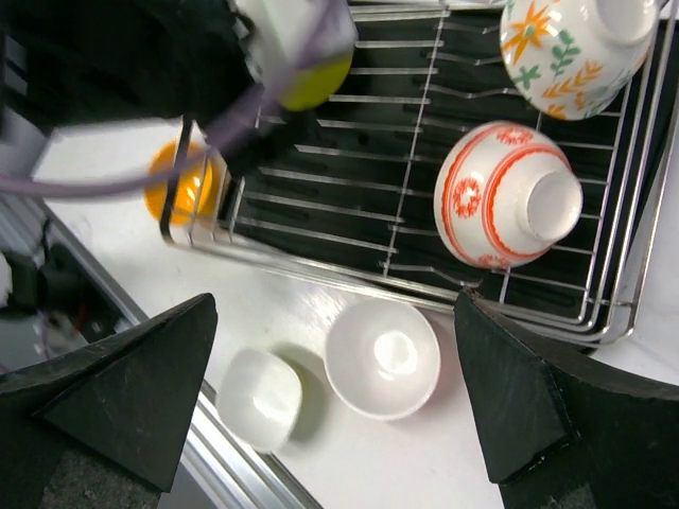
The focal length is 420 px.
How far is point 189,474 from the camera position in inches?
20.87

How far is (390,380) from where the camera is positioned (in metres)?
0.446

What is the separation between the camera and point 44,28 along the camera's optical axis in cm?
18.2

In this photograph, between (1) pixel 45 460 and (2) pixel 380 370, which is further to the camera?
(2) pixel 380 370

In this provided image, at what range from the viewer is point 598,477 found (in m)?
0.065

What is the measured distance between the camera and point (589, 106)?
32.0 centimetres

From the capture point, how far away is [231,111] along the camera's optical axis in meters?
0.286

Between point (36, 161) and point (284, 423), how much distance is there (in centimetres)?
68.5

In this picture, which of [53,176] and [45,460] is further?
[53,176]

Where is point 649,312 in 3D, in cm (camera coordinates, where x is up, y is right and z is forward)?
(-5.3, 26.5, 36.2)

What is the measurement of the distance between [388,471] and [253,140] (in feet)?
1.170

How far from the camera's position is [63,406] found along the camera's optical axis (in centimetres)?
7.1

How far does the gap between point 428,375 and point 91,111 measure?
1.171 ft

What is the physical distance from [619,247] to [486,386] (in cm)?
29.4

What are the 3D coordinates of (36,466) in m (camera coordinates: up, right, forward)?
(-0.034, -0.050, 0.066)

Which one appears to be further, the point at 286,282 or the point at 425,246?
the point at 286,282

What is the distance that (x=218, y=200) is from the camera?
514 millimetres

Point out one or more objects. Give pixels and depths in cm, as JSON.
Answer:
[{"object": "red-and-white bowl", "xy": [499, 196], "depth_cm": 28.0}]
